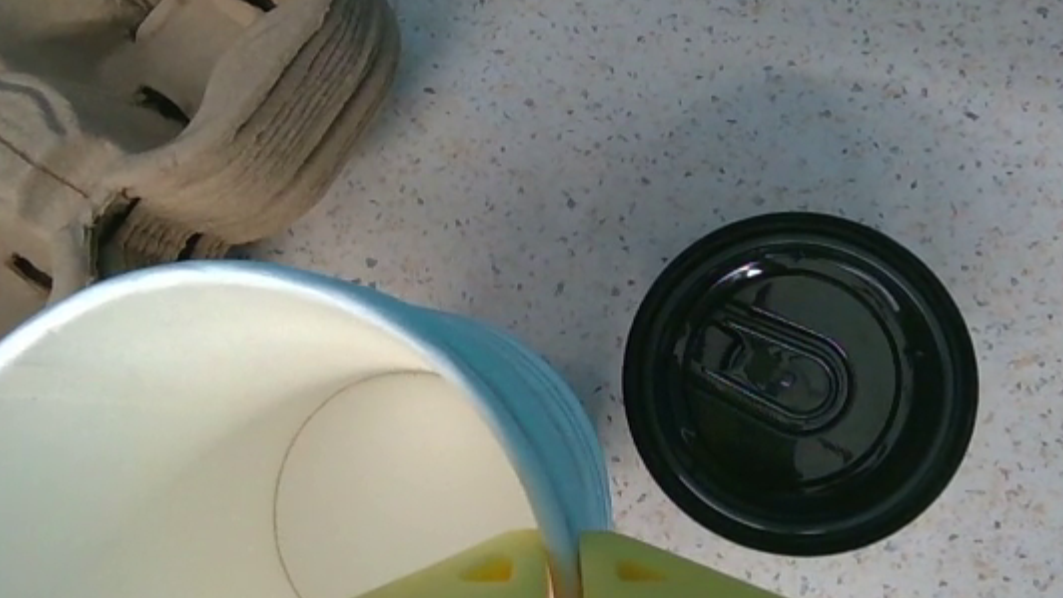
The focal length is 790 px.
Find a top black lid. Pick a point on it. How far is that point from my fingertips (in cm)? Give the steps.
Where the fingertips would meet: at (563, 569), depth ≈ 9.3 cm
Top black lid: at (800, 359), depth ≈ 22.1 cm
Ahead = object depth − fingertip depth = 22.1 − 9.3 = 12.8 cm
Right of the fingertips ≈ 6.9 cm
Down from the fingertips ≈ -1.2 cm
Straight-line distance = √(ahead² + right² + down²) = √(12.8² + 6.9² + (-1.2)²) = 14.6 cm
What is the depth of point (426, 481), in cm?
15.9
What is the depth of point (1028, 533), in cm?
25.5
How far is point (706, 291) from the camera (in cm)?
21.5
